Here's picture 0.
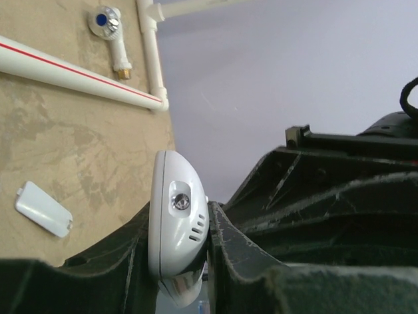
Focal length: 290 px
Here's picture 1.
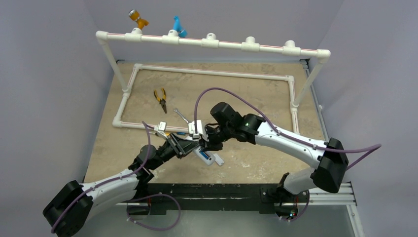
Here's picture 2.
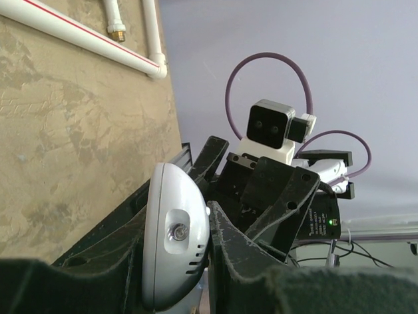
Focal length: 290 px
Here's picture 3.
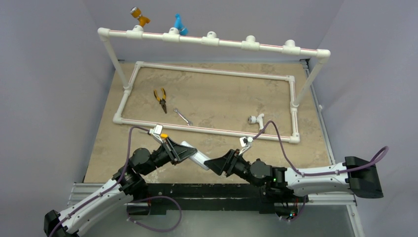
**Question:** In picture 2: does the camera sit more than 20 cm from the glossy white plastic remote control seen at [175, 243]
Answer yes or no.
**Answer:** No.

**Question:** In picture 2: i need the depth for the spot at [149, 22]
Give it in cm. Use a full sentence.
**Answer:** The camera sees the spot at [149, 22] at a depth of 57.4 cm.

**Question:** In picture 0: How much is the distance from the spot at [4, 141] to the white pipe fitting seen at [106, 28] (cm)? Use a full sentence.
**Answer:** distance from the spot at [4, 141] to the white pipe fitting seen at [106, 28] is roughly 21.8 cm

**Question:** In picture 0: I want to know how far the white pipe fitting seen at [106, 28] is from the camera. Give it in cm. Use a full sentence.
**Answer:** The z-distance from the camera to the white pipe fitting seen at [106, 28] is 36.6 cm.

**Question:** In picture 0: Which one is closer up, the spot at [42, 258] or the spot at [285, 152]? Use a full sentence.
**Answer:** Of the two, the spot at [42, 258] and the spot at [285, 152], the one nearest the camera is the spot at [285, 152].

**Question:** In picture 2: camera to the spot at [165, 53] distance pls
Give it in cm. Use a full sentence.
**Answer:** The camera sees the spot at [165, 53] at a depth of 71.7 cm.

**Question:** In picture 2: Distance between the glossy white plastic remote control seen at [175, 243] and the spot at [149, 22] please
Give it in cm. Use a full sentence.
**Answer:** The 3D distance between the glossy white plastic remote control seen at [175, 243] and the spot at [149, 22] comes to 57.7 cm.

